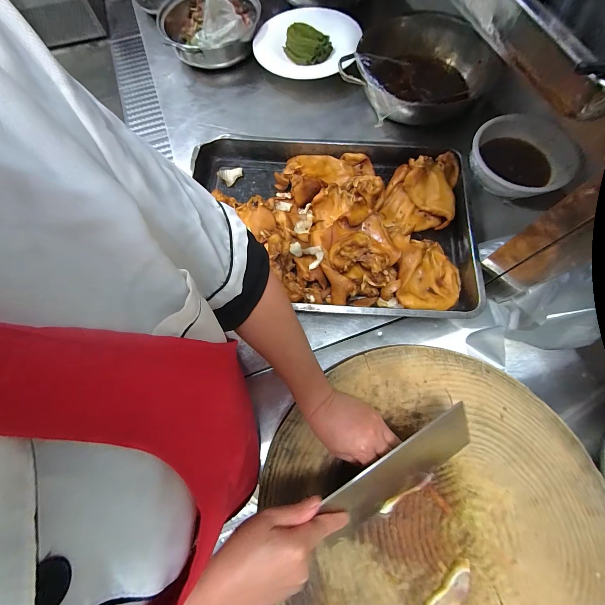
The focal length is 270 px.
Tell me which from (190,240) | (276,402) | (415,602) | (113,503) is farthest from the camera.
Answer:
(276,402)

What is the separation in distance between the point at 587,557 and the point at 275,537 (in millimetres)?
402

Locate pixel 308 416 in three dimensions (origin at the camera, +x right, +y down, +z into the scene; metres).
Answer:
(0.008, 0.151, 0.353)

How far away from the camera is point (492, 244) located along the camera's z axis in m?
0.54

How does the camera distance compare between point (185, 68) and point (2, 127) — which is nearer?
point (2, 127)

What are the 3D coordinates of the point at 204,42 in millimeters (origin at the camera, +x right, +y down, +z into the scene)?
(-256, -679, 696)

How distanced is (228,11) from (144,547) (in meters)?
1.05

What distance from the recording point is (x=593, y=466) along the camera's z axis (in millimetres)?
367

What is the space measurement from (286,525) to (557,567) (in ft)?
1.17

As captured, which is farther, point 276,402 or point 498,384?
point 276,402

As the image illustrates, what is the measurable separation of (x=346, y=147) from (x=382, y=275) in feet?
1.06

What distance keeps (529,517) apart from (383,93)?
2.568ft

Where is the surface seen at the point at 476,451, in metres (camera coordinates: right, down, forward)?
(0.245, 0.209, 0.374)

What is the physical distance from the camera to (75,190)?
114 millimetres

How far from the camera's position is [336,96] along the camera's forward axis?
69.9 centimetres

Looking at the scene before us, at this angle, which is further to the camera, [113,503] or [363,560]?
[363,560]

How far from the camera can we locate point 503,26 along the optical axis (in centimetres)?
26.8

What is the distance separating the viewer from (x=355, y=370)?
0.41m

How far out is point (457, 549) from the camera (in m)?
0.34

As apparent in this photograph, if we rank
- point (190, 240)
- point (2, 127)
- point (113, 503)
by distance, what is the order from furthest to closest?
point (190, 240) → point (113, 503) → point (2, 127)

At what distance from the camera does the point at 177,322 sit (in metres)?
0.17

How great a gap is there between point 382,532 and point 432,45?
102.4 cm

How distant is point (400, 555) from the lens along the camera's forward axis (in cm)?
34.5
